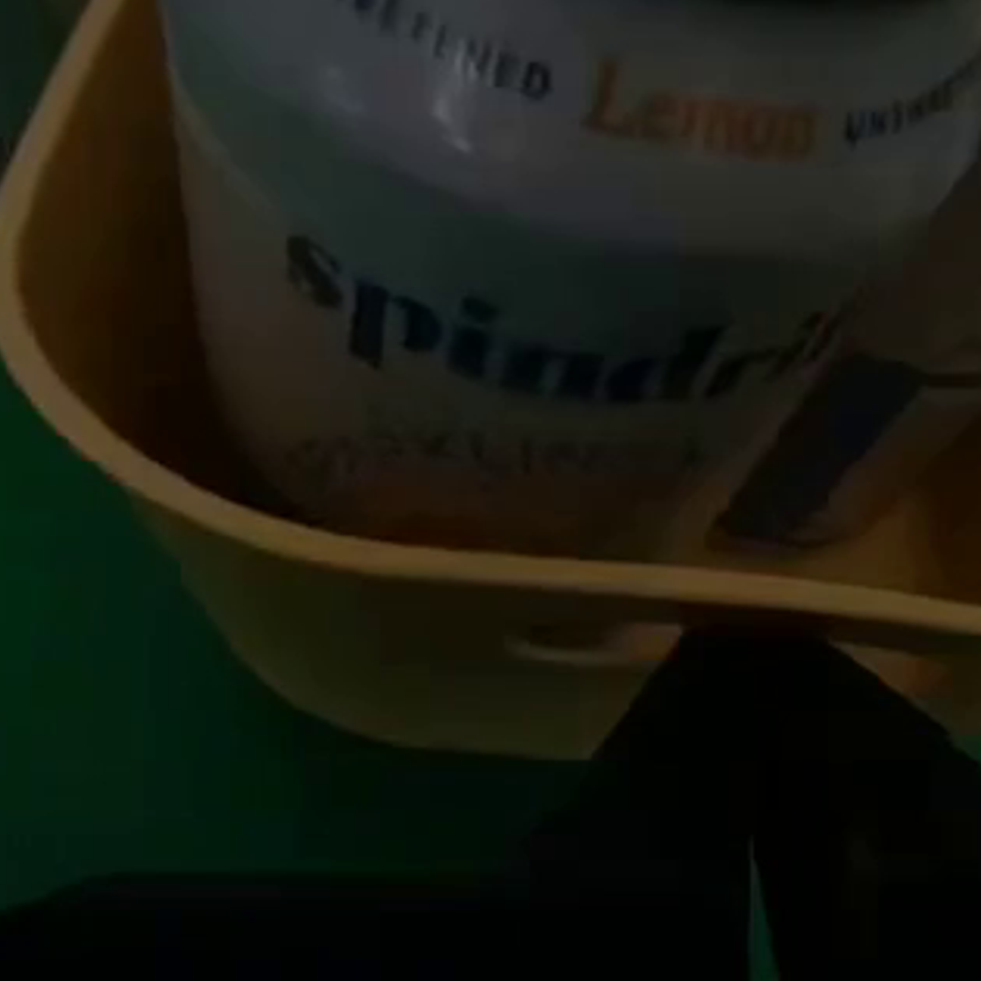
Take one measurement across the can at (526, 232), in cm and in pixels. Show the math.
Real span ≈ 6.5 cm
Edge pixels: (192, 231), (918, 235)
Span in pixels = sqrt((918 - 192)^2 + (235 - 231)^2) = 726 px
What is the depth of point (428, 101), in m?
0.070
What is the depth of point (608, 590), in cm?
8.5
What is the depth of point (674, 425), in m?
0.094
